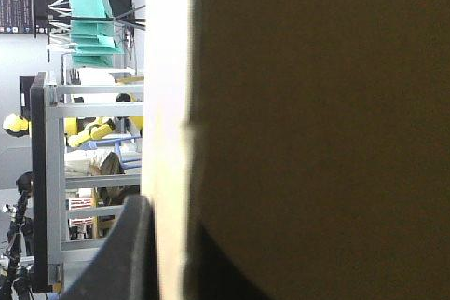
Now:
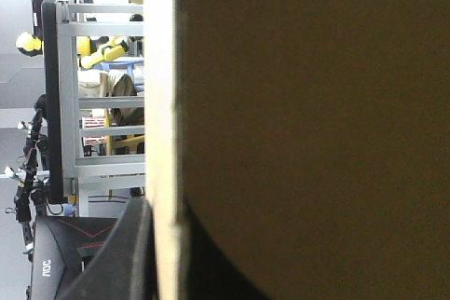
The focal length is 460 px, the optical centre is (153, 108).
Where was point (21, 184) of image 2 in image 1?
[4, 272]
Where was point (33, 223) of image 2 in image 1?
out of view
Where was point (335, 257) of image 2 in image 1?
out of view
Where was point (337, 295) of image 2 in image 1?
out of view
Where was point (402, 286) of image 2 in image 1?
out of view
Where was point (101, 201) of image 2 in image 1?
hidden
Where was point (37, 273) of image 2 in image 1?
out of view
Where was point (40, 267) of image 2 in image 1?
out of view
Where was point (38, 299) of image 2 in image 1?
out of view
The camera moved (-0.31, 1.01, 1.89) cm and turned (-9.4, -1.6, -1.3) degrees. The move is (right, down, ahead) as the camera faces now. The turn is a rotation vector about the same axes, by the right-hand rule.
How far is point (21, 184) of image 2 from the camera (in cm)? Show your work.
Same point in image 1: (4, 272)
Lens distortion: small
Without the rotation = (4, 272) rotated by (9.4, 1.6, 1.3) degrees = (21, 187)
Disparity in y = 187 - 184 = 3 px, too small to triangulate
Estimated depth ≈ 219.6 cm
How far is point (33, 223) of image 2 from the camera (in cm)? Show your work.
Same point in image 1: out of view, so can't triangulate
Estimated depth ≈ 213.7 cm
